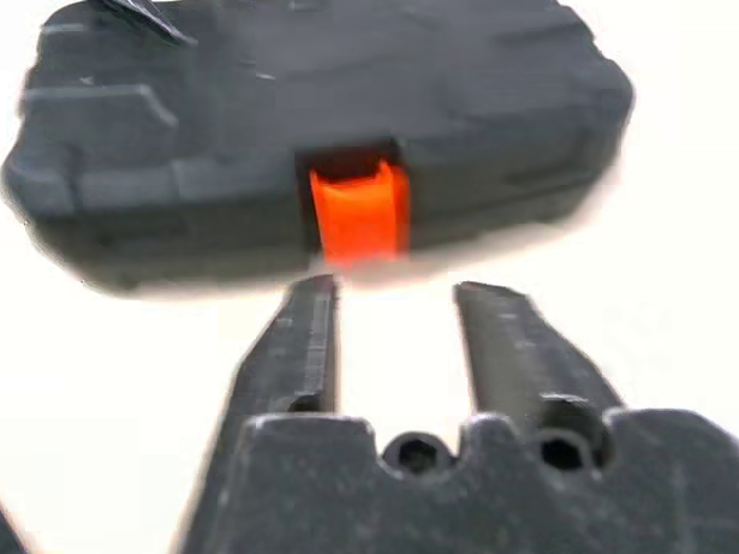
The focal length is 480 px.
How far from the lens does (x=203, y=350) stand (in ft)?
0.55

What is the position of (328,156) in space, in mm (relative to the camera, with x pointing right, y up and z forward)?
(-13, 38, 153)

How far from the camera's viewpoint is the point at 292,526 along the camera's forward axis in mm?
48

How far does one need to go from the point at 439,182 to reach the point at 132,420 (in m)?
0.13

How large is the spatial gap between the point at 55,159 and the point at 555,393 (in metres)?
0.16

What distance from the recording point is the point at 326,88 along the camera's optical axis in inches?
6.64

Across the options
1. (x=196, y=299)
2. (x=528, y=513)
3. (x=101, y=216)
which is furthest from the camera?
(x=196, y=299)

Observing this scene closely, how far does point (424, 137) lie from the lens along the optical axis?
155mm

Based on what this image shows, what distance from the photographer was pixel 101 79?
17.6cm

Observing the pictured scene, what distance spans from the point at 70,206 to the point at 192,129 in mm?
45

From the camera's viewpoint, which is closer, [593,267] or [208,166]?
[208,166]

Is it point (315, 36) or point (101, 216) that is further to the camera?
point (315, 36)

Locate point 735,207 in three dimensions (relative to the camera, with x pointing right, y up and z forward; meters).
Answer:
(0.160, 0.030, 0.209)

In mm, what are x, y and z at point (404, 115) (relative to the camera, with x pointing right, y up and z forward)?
(12, 54, 159)

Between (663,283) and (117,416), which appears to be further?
(663,283)

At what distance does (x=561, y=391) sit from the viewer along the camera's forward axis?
0.221ft

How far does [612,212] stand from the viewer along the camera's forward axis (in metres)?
0.21

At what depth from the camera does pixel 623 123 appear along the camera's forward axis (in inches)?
6.82

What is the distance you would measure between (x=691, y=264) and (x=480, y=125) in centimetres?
10.8

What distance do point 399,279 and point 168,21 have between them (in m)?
0.14

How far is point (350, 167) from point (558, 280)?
94mm

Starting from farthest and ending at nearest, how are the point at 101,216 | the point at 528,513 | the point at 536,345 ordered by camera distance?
the point at 101,216
the point at 536,345
the point at 528,513

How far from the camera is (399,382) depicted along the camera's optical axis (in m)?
0.16
